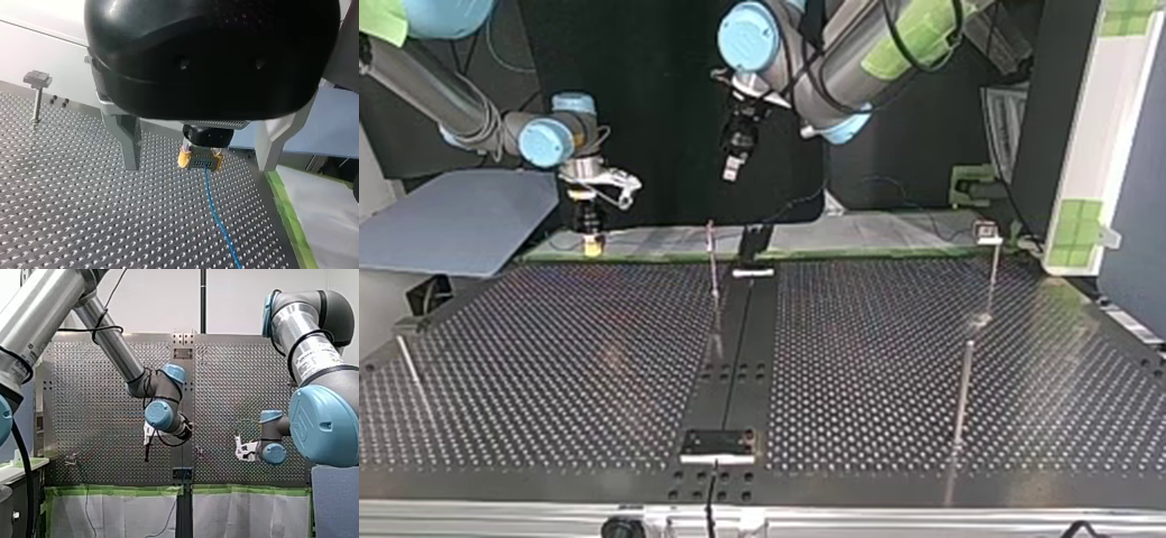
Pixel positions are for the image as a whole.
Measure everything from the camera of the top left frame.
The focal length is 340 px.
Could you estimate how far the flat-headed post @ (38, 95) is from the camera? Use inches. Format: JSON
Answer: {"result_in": 27.7}
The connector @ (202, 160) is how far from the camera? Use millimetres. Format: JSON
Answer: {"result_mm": 513}
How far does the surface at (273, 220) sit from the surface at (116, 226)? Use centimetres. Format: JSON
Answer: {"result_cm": 33.3}
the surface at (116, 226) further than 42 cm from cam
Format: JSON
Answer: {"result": true}
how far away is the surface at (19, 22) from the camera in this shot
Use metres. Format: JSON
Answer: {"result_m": 1.211}
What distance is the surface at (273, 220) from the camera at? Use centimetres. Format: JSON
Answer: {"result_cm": 69.2}
